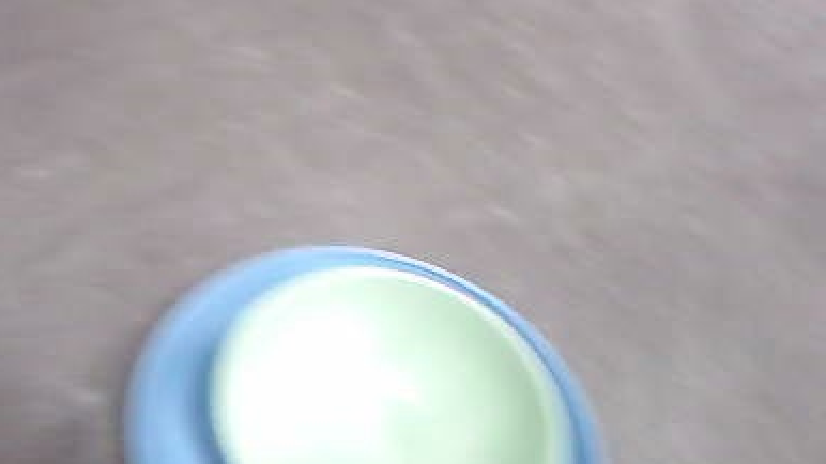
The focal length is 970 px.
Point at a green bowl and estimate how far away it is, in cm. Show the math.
Position in the image: (369, 388)
Endpoints: (210, 407), (573, 431)
Size in the image = √((573 - 210)² + (431 - 407)²) = 364 px
True size ≈ 16.3 cm
Distance = focal length · true size / size in the image = 970 · 16.3 / 364 = 43.4 cm
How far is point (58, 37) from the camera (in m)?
0.56
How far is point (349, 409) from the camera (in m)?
0.44
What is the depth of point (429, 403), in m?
0.44
